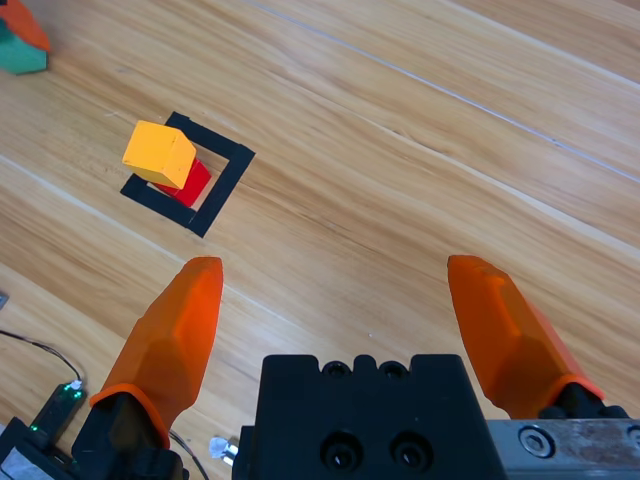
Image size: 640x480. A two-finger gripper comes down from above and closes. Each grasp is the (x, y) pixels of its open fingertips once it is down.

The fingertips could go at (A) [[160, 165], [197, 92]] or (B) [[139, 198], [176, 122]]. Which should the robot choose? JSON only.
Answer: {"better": "B", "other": "finger_hits_object"}

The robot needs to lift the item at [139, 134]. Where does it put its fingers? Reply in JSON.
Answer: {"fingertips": [[142, 188], [190, 134]]}

